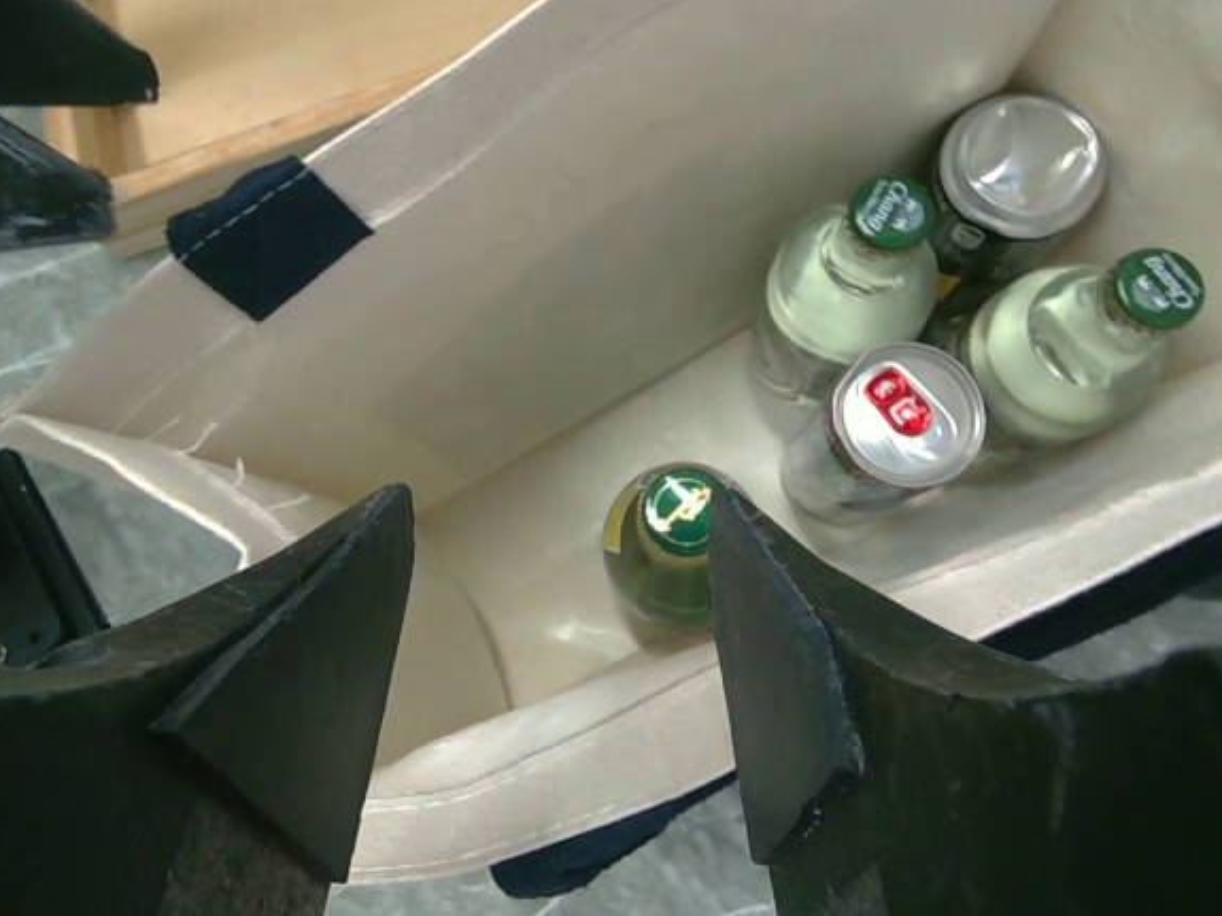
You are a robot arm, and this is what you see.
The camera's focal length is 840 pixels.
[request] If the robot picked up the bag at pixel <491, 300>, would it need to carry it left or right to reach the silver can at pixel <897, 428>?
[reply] right
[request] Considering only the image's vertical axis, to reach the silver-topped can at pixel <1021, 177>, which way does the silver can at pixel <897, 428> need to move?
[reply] up
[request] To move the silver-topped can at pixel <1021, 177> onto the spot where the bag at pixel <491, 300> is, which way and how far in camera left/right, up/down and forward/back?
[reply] 0.181 m left; 0.045 m down; 0.017 m back
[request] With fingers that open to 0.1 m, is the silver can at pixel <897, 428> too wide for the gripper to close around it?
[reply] no
